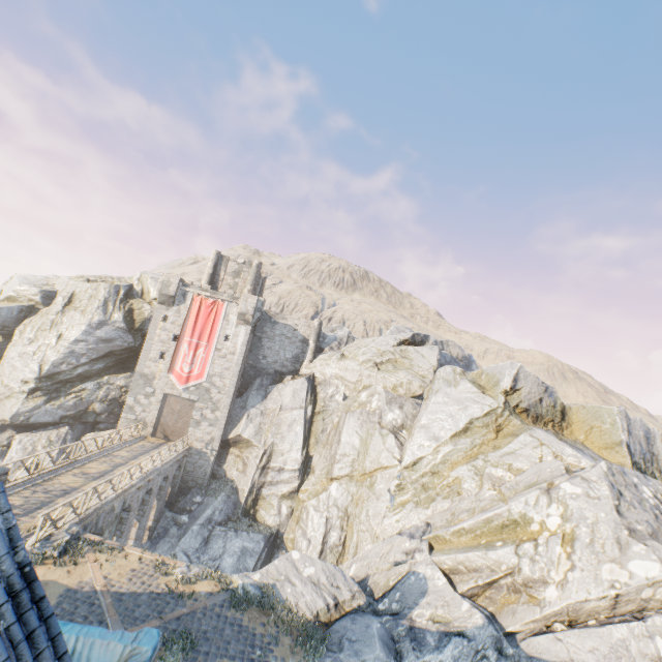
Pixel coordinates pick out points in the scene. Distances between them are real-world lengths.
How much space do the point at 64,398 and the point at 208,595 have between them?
85.8 ft

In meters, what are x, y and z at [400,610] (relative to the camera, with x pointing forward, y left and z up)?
(11.79, -2.49, -9.97)

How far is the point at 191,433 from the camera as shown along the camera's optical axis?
2919cm

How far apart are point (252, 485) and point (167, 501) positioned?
7.85m

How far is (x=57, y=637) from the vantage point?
3.34 metres

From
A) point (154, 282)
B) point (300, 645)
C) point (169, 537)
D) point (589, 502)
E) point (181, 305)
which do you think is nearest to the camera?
point (300, 645)

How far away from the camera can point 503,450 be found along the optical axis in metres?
19.1

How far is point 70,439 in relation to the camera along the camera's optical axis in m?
29.0

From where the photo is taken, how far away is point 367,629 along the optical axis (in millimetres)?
10844

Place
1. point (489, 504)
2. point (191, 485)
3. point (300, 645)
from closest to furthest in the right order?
point (300, 645) < point (489, 504) < point (191, 485)

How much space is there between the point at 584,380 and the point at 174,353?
75.4 metres

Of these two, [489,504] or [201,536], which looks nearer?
[489,504]

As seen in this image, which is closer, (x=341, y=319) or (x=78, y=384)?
(x=78, y=384)

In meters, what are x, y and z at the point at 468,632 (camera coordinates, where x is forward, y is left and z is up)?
(9.94, -4.11, -9.05)

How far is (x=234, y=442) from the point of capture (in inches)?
1201

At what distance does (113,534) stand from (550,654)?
2008cm

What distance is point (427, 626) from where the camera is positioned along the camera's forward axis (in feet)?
35.2

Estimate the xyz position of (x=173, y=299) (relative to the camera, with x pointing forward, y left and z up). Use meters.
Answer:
(31.14, 14.84, 2.97)

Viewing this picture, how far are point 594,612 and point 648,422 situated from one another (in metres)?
67.6

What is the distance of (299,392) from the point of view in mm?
31641

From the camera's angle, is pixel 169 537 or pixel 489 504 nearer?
pixel 489 504

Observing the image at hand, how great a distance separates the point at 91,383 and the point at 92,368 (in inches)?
51.7

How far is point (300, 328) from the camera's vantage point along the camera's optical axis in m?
35.5
